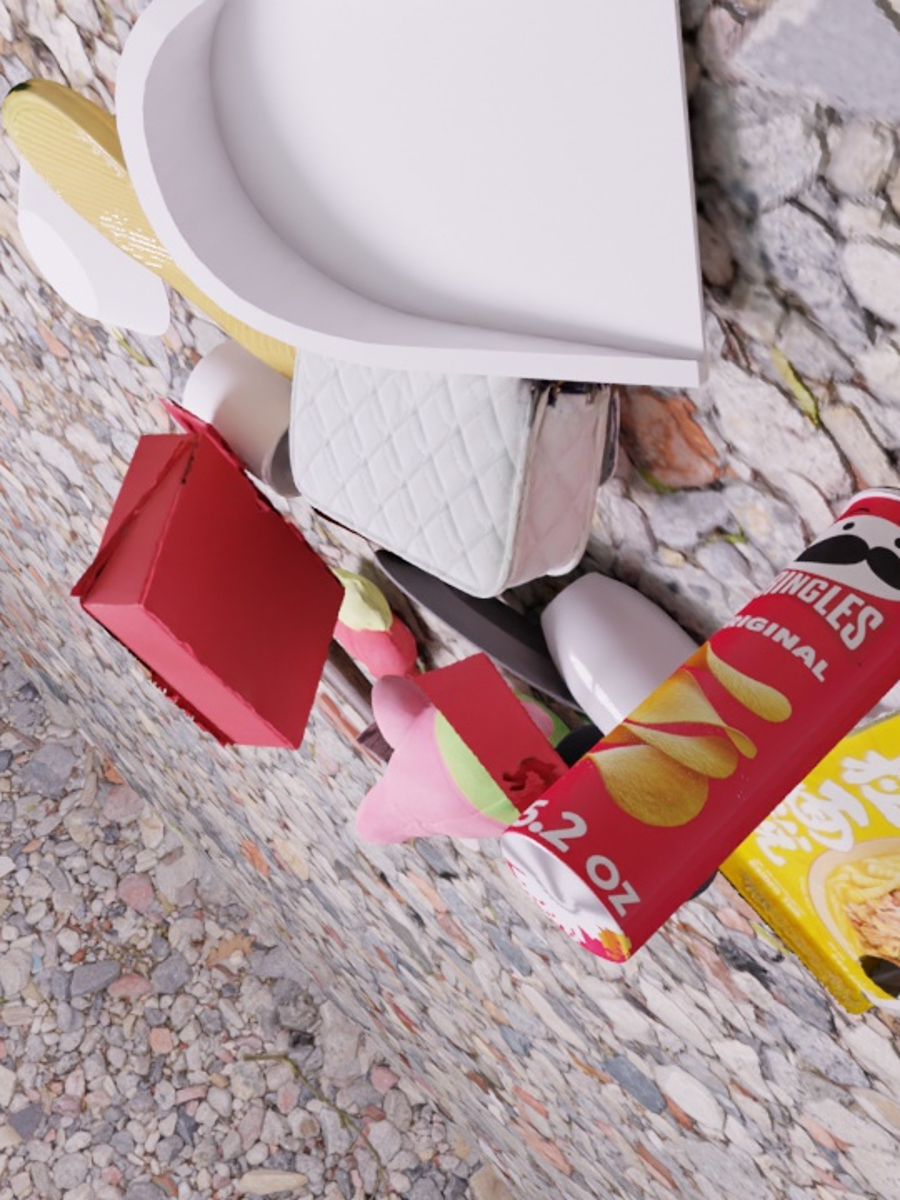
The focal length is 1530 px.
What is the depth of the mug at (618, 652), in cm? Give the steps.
Edge pixels: (559, 592), (652, 691)
Physical span ≈ 7.7 cm
Apparent span = √((652 − 559)² + (691 − 592)²) = 136 px
Depth = focal length × physical span / apparent span = 1530 × 7.7 / 136 = 86.6 cm
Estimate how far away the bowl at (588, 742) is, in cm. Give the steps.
Edge pixels: (570, 730), (695, 898)
Physical span ≈ 12.9 cm
Apparent span = √((695 − 570)² + (898 − 730)²) = 209 px
Depth = focal length × physical span / apparent span = 1530 × 12.9 / 209 = 94.4 cm
